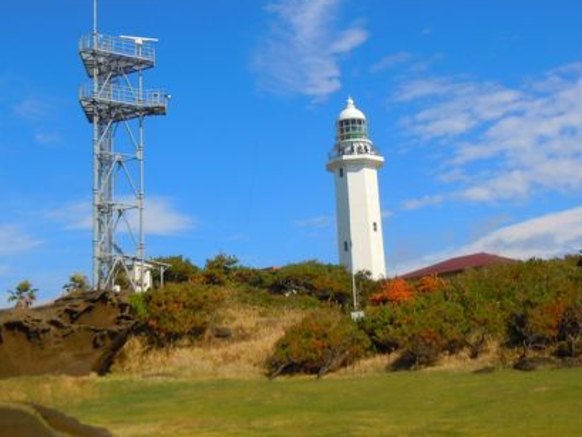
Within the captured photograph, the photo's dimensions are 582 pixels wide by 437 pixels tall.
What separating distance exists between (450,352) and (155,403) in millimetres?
10143

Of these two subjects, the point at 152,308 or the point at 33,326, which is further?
the point at 152,308

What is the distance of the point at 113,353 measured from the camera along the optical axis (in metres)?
29.4

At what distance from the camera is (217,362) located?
30.0 m

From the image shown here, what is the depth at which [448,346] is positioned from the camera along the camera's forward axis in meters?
26.1

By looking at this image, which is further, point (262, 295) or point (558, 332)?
point (262, 295)

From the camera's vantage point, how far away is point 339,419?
53.2 ft

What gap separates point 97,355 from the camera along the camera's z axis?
28091mm

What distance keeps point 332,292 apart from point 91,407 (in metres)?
20.9

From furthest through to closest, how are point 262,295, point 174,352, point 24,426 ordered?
1. point 262,295
2. point 174,352
3. point 24,426

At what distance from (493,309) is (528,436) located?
14415mm

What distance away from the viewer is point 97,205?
4088cm

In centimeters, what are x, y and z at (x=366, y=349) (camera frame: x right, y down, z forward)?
(259, 454, 2741)

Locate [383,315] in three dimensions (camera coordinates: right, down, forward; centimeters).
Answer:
(323, 340, 2783)

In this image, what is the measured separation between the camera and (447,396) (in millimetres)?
17784

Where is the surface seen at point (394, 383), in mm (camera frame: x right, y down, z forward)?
(2753, 4403, 21150)

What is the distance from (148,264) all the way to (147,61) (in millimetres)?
11056

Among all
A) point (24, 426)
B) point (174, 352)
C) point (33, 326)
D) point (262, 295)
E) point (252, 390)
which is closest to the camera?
point (24, 426)

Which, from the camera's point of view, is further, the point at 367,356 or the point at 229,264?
the point at 229,264

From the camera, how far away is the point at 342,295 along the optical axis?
136 feet

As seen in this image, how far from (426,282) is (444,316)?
924 cm

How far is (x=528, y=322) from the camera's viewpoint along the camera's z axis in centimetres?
2481

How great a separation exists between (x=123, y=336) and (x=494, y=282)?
14.1 meters
